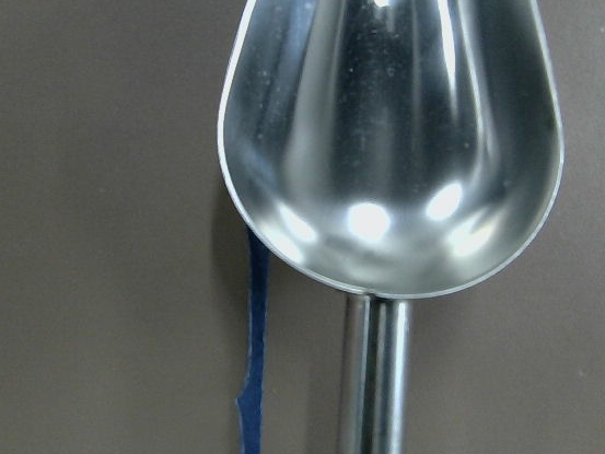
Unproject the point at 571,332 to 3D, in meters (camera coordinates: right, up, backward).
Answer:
(0.101, -0.040, -0.190)

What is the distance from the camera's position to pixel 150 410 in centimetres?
18.5

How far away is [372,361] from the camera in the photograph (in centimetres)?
14.9

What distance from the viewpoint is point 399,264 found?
14.6cm

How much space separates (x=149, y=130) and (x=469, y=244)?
0.118 meters

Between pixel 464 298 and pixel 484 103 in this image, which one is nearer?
pixel 484 103

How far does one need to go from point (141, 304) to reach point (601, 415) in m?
0.176

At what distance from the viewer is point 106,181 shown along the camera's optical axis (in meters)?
0.185

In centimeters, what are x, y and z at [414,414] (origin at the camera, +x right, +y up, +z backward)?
(4.1, -6.9, -18.7)

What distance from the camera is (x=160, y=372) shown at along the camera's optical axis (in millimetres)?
185

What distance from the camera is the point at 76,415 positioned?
0.184 m

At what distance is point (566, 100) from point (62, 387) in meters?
0.214

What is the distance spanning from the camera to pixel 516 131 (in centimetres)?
16.0

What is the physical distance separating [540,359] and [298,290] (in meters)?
0.095

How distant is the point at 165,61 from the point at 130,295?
0.086 m

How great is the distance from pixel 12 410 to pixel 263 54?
0.504 ft

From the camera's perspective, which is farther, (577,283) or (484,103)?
(577,283)

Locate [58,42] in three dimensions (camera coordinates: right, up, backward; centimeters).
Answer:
(-8.9, 6.7, -18.4)

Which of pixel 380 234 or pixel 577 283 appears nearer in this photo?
pixel 380 234

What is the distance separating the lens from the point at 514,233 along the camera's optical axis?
5.90 inches

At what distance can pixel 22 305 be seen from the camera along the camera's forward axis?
0.184 metres
